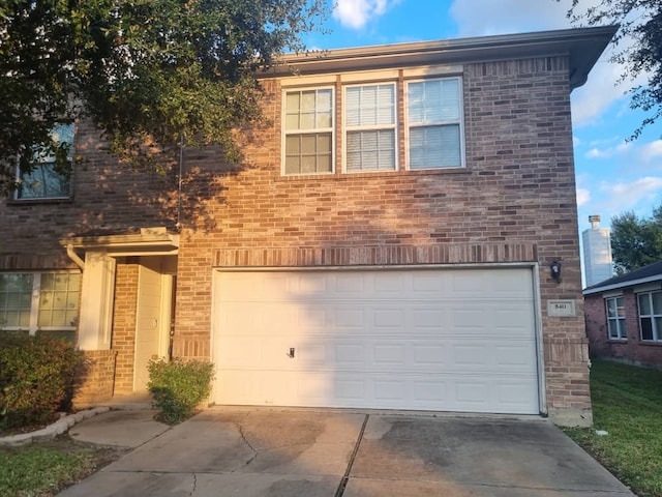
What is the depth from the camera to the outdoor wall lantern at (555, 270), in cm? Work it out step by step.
Edges: (557, 258), (557, 283)
Physical span across the line of sight ≈ 36.3 cm
Span in the image = 283 − 258 = 25 px
Focal length ≈ 530 px
Depth = focal length × physical span ÷ span in the image = 530 × 36.3 ÷ 25 = 769.6 cm
